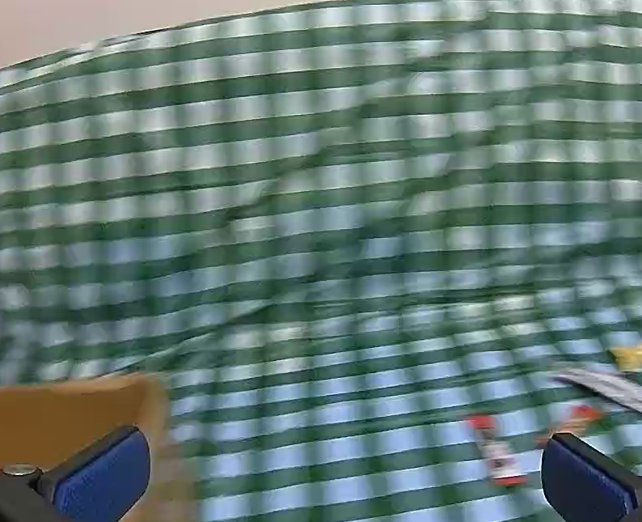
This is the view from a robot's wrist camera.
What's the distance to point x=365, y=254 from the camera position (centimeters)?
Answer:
77.4 cm
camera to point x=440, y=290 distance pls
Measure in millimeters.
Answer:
782 mm
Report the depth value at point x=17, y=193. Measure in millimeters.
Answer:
764 mm
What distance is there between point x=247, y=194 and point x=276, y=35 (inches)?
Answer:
8.4 in
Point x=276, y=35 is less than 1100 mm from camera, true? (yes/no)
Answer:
Yes
